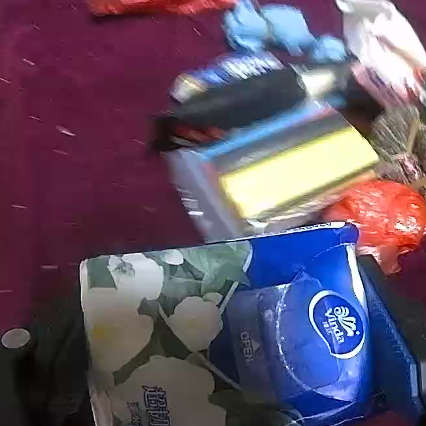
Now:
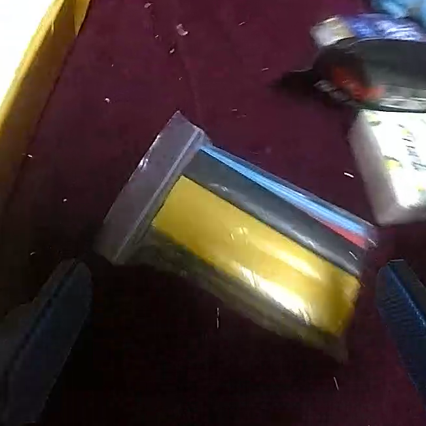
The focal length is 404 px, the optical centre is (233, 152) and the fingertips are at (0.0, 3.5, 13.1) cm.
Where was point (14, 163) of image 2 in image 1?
out of view
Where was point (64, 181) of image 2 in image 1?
out of view
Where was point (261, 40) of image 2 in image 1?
[131, 116]
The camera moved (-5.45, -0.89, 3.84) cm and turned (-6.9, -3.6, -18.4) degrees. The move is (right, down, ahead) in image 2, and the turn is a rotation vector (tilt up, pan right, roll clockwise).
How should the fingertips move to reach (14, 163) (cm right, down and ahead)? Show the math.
In image 1: out of view, so can't triangulate
Depth: about 14.9 cm
Right of the camera: about -9.0 cm
Down from the camera: about 0.4 cm
Offset = (right, down, depth) - fingertips = (-9.0, 0.4, 14.9) - (0.0, 3.5, 13.1) = (-9.0, -3.1, 1.8) cm
Would the fingertips close on that exact spot? no
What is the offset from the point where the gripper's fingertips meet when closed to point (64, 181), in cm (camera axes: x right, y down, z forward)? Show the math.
In image 1: out of view, so can't triangulate
Depth: about 16.0 cm
Right of the camera: about -7.1 cm
Down from the camera: about 1.2 cm
Offset = (right, down, depth) - fingertips = (-7.1, 1.2, 16.0) - (0.0, 3.5, 13.1) = (-7.1, -2.3, 2.9) cm
Would the fingertips close on that exact spot? no
